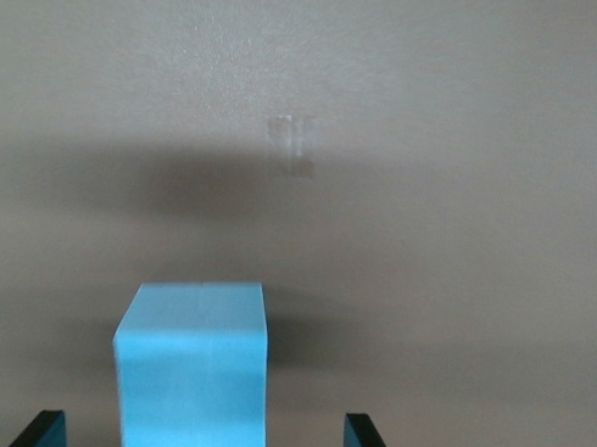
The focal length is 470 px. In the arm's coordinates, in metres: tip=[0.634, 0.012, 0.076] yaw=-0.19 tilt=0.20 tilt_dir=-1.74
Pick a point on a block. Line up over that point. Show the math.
Block: at (193, 376)
Going straight down, the gripper lands at: (210, 372)
Error right in the image ≈ -0.007 m
Error up in the image ≈ -0.001 m
Image right, in the arm's axes = (cos(yaw), sin(yaw)) = (cos(-0.19), sin(-0.19)) = (0.982, -0.189)
Image up, in the arm's axes = (-sin(yaw), cos(yaw)) = (0.189, 0.982)
Move = error right × image right + error up × image up = -0.007 × (0.982, -0.189) + (-0.001) × (0.189, 0.982) = (-0.007, 0.000) m
Goal = tip + move = (0.634, 0.012) + (-0.007, 0.000) = (0.627, 0.012) m
Length of the move = √((-0.007)² + 0.000²) = 0.007 m
Lined up to begin with (within 0.02 m)? 0.007 < 0.02, so yes
